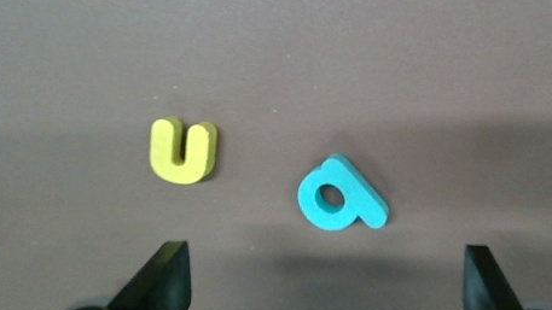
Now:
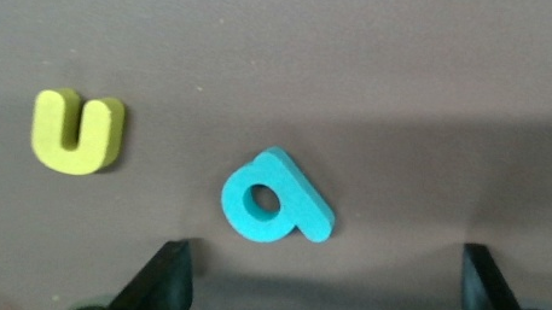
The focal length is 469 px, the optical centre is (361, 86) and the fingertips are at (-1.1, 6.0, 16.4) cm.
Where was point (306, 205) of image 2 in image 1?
[364, 198]
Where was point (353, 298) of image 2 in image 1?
[407, 274]
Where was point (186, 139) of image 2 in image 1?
[266, 151]
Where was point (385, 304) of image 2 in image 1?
[434, 278]
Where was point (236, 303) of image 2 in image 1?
[310, 280]
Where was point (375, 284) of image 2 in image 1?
[424, 261]
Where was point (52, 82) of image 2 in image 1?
[161, 113]
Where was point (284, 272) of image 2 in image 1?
[350, 253]
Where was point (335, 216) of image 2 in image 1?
[388, 207]
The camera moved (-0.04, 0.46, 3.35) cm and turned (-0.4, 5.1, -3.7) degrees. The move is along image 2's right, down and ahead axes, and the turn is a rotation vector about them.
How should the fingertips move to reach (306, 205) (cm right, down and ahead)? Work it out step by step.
In image 1: (364, 198)
Lens distortion: small
With the camera's turn undone = (364, 198) rotated by (0.4, -5.1, 3.7) degrees = (315, 194)
Shift in y = 194 − 205 = -11 px
Pixels from centre = 194 − 86 = 108 px
Depth = (focal length × move down − pixels from centre × move ahead) / shift = (469 × 0.46 − 108 × 3.35) / (-11) = (215.74 − 361.8) / (-11) = -146.06 / (-11) = 13.3 cm
Right of the camera = (x − centre x) × depth / focal length = (306 − 361) × 13.3 / 469 = -1.6 cm
Down from the camera = (y − centre y) × depth / focal length = (205 − 86) × 13.3 / 469 = 3.4 cm
From the fingertips = (right, down, depth) − fingertips = (-1.6, 3.4, 13.3) − (-1.1, 6.0, 16.4) = (-0.5, -2.6, -3.1) cm
Would closing now pinch that exact spot? no
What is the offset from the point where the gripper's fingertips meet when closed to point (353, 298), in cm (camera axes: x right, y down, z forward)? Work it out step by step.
In image 1: (407, 274)
Lens distortion: small
With the camera's turn undone = (407, 274) rotated by (0.4, -5.1, 3.7) degrees = (353, 271)
Shift in y = 271 − 298 = -27 px
Pixels from centre = 271 − 86 = 185 px
Depth = (focal length × move down − pixels from centre × move ahead) / shift = (469 × 0.46 − 185 × 3.35) / (-27) = (215.74 − 619.75) / (-27) = -404.01 / (-27) = 15.0 cm
Right of the camera = (x − centre x) × depth / focal length = (353 − 361) × 15.0 / 469 = -0.3 cm
Down from the camera = (y − centre y) × depth / focal length = (298 − 86) × 15.0 / 469 = 6.8 cm
From the fingertips = (right, down, depth) − fingertips = (-0.3, 6.8, 15.0) − (-1.1, 6.0, 16.4) = (0.8, 0.8, -1.4) cm
Would closing now pinch that exact spot? yes
